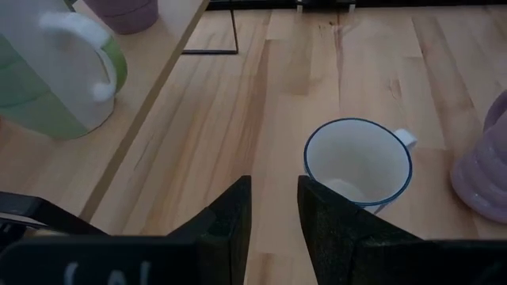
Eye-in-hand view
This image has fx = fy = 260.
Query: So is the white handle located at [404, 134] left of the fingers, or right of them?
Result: Right.
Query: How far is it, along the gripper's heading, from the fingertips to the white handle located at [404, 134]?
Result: Roughly 5.0 in.
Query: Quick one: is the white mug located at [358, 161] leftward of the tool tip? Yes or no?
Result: No.
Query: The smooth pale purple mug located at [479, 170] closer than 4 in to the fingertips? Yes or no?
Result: No.
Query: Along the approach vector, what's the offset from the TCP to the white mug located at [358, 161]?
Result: Roughly 5.6 in.
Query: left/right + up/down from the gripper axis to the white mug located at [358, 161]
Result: Right 3.7 in / down 1.9 in.
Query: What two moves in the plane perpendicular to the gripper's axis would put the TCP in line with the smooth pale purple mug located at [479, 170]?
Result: Right 8.2 in / down 2.1 in.
